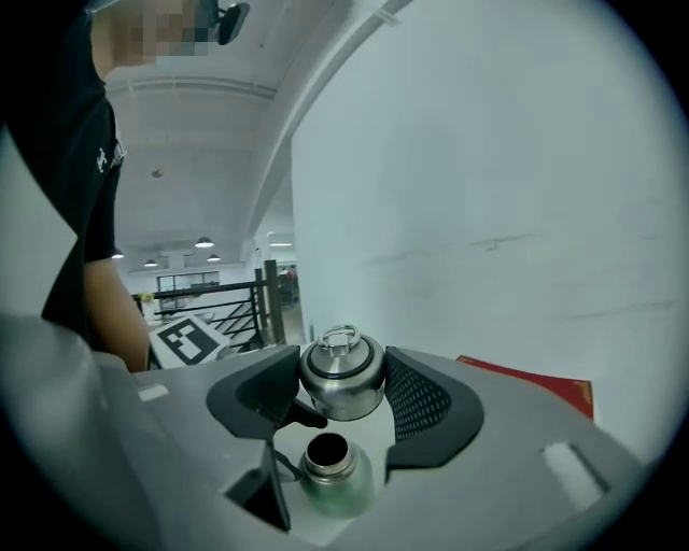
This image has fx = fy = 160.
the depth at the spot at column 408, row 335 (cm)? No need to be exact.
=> 42 cm or so.
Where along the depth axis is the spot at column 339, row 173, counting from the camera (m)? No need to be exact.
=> 0.62 m or so.
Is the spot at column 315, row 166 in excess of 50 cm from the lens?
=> yes
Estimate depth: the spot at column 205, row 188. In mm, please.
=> Around 2439 mm.
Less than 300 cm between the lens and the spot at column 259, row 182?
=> yes
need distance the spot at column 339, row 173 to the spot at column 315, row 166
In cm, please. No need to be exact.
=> Estimated: 25 cm.
